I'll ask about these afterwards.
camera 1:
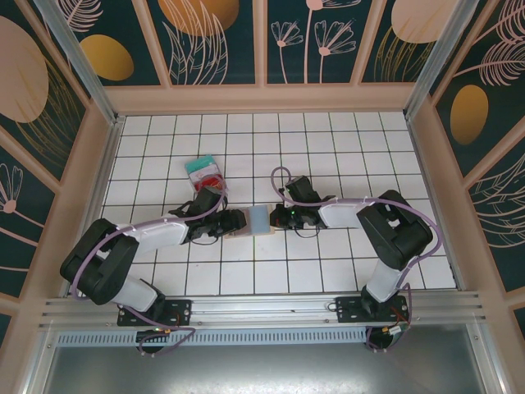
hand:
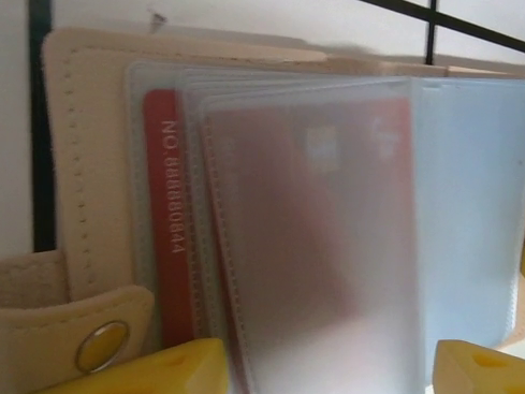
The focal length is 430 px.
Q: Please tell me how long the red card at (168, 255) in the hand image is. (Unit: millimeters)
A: 51 millimetres
